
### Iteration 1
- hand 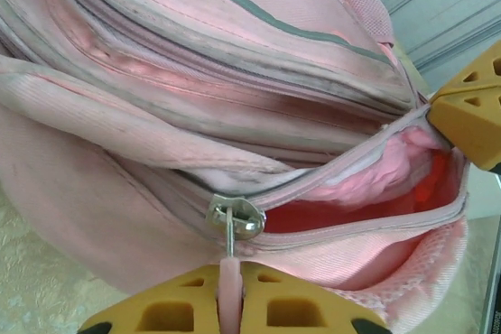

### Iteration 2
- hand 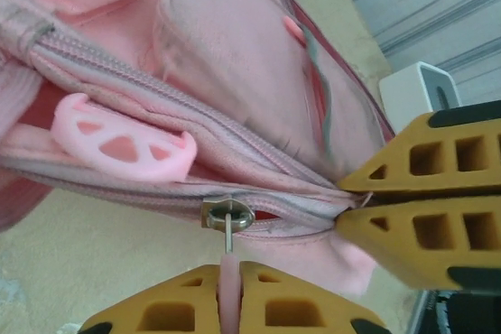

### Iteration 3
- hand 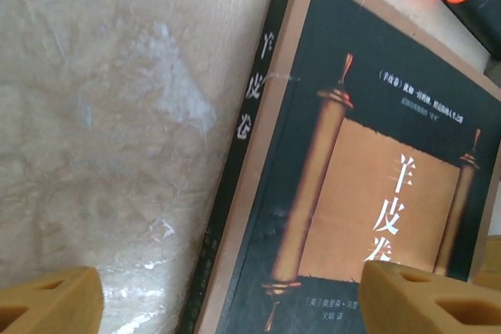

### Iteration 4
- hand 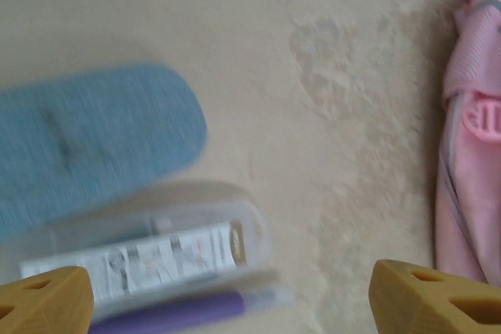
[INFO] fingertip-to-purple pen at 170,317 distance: 10.6 centimetres
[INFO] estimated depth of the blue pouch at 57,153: 14.3 centimetres
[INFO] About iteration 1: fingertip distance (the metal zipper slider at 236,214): 1.9 centimetres
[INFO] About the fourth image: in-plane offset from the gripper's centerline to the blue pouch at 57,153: 7.0 centimetres to the left / 0.8 centimetres up
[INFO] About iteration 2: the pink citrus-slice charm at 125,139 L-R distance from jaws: 2.5 centimetres to the left
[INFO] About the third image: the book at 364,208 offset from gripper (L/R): 5.2 centimetres to the right
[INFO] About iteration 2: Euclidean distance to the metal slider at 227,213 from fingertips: 2.0 centimetres
